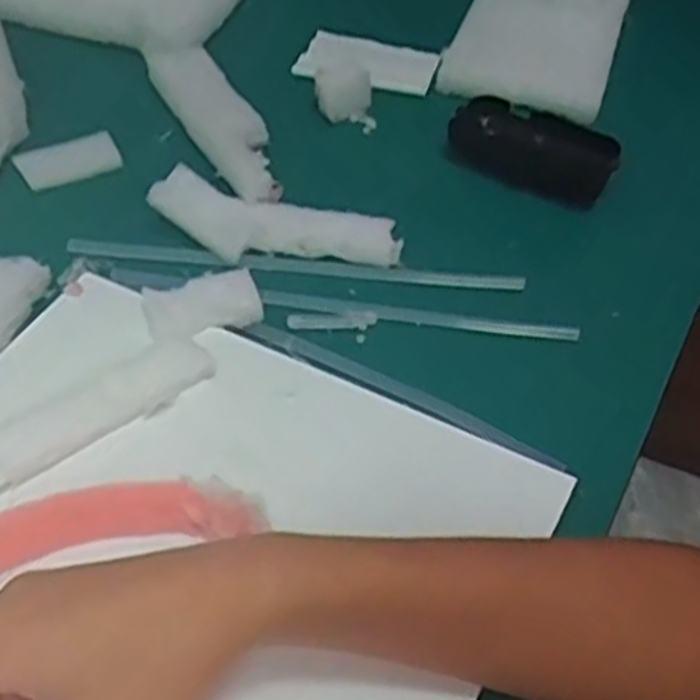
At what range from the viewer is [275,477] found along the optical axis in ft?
1.608

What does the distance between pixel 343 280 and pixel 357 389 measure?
8.8 cm

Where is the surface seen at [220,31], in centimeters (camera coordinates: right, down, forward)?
(-9.5, -23.7, 71.6)

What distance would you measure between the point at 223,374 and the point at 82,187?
18.5cm

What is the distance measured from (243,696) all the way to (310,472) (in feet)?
0.423

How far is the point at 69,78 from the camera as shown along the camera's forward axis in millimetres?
677

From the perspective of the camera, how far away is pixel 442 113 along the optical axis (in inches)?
25.71

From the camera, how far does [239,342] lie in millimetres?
516

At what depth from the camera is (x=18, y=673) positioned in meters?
0.326

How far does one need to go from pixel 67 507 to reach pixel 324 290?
0.198 m

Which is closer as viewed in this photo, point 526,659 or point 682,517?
point 526,659

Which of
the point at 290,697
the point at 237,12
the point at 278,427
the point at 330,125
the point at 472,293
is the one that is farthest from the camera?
the point at 237,12

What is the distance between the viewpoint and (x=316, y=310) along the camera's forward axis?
21.32 inches

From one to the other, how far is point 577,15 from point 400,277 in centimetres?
29.0

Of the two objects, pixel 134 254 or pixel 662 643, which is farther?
pixel 134 254

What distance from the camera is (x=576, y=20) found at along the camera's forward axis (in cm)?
70.1

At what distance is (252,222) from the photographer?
0.572 m

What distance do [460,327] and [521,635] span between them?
0.224 meters

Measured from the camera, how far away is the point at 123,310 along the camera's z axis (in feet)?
1.738

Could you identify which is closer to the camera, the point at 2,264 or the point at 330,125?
the point at 2,264

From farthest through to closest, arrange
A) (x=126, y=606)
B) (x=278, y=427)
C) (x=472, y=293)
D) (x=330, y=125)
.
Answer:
(x=330, y=125) → (x=472, y=293) → (x=278, y=427) → (x=126, y=606)

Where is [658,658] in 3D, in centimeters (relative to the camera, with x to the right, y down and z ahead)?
(11.9, 11.9, 34.9)

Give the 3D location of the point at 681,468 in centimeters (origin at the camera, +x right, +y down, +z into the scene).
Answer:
(48.3, 17.3, 132.9)
